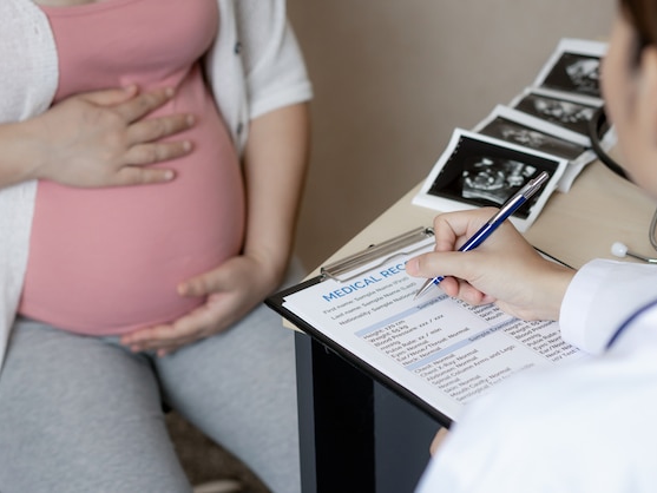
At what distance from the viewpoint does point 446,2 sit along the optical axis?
1555mm

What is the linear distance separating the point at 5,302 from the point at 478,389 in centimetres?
57

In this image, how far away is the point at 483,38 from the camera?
1555 mm

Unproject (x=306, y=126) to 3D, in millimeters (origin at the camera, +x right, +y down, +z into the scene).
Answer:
(-31, -166, 1210)

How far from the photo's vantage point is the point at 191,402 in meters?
1.07

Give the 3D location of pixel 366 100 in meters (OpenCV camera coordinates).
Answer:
(0.07, -0.29, 1.72)

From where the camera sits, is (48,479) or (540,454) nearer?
(540,454)

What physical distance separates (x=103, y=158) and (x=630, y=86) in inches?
25.9

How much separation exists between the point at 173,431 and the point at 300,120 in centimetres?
78

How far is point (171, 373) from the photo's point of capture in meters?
1.08

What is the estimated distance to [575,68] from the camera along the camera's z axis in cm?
119

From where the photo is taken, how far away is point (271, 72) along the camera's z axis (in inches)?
46.4

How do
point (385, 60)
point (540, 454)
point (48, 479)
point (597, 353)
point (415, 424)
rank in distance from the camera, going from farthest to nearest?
point (385, 60)
point (415, 424)
point (48, 479)
point (597, 353)
point (540, 454)

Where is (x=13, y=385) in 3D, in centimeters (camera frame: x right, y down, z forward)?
(-34, 15, 96)

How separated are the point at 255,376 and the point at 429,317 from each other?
0.35 m

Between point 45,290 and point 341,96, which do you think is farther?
point 341,96

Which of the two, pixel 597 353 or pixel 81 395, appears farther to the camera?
pixel 81 395

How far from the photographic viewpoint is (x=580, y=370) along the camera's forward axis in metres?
0.50

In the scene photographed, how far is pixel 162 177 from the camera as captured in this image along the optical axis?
1.01 metres

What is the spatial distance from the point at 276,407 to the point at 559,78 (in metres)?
0.58

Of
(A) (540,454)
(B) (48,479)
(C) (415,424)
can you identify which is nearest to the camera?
(A) (540,454)

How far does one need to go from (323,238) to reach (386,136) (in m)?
0.29

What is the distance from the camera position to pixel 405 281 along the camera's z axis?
0.81 metres
